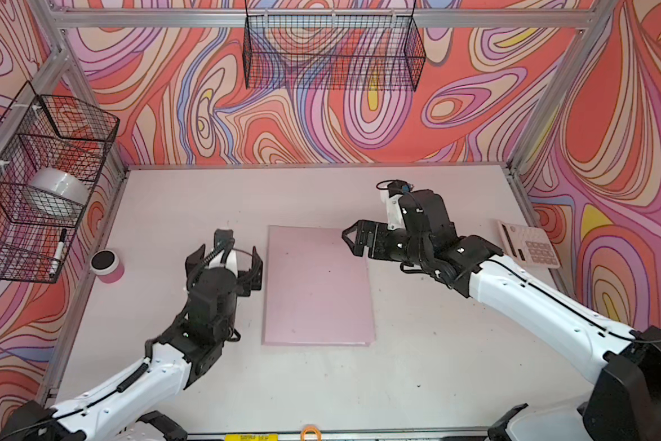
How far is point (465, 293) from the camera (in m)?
0.59
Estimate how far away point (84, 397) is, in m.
0.47
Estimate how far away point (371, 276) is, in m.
0.99
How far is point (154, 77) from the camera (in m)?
1.06
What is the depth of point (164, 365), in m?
0.56
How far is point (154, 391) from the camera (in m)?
0.54
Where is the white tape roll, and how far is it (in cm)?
(50, 180), 76.5 cm
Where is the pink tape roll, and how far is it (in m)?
(104, 263), 0.956 m
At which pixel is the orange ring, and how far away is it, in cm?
(309, 428), 77.9 cm
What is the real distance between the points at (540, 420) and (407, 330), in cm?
35.2
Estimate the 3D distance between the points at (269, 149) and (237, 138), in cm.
9.9
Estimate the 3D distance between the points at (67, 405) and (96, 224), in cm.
76.5
